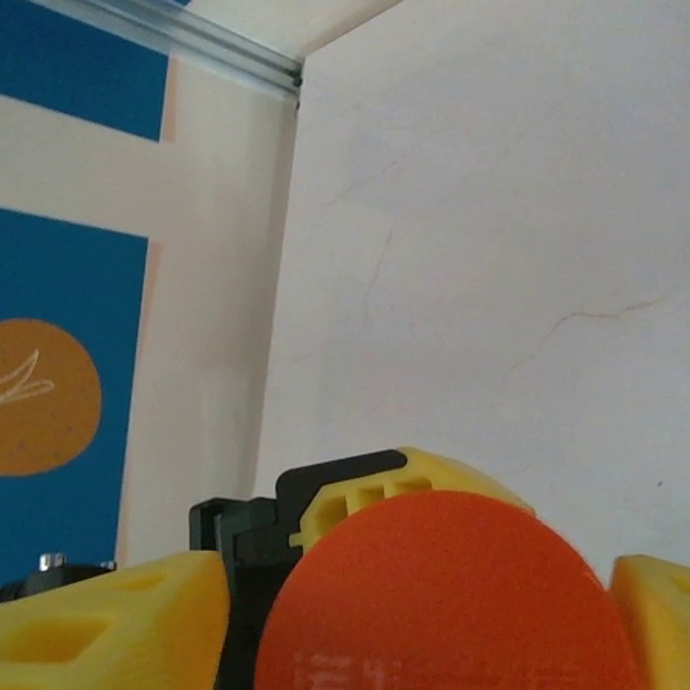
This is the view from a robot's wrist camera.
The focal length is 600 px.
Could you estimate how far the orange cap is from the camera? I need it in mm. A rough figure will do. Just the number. 72
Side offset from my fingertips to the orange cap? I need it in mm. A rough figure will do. 3 to the right
